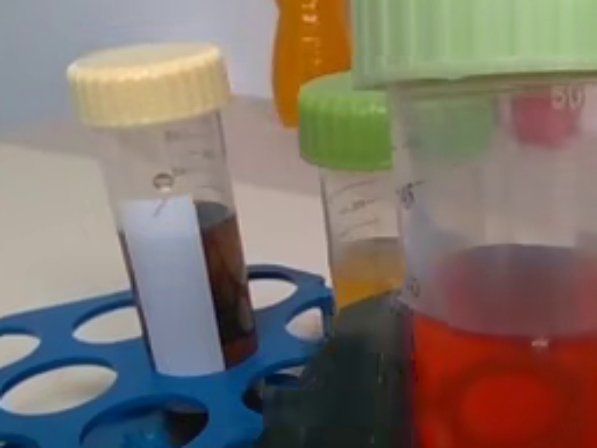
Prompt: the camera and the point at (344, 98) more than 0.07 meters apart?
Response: yes

